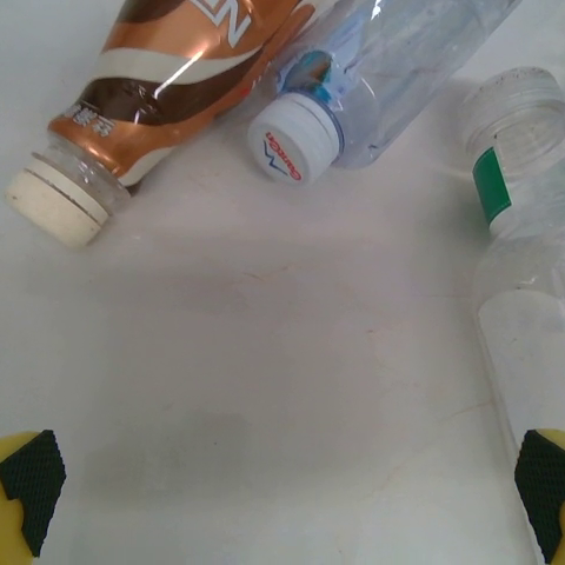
If the green-and-white-labelled bottle at <560, 318> were knocked directly away from the brown-labelled bottle at <172, 59>, would it slide toward the left or right edge of the picture?
right

Which direction should the brown-labelled bottle at <172, 59> be nudged, right or left, to bring it sideways toward the green-and-white-labelled bottle at <560, 318> in the picture?
right

Which of the gripper's sides, right or left, faces away from the white-capped bottle at <394, 71> from the wrist camera's view?
left

If the gripper needs to retreat from the white-capped bottle at <394, 71>, does it go left or right from the camera's viewpoint?
left

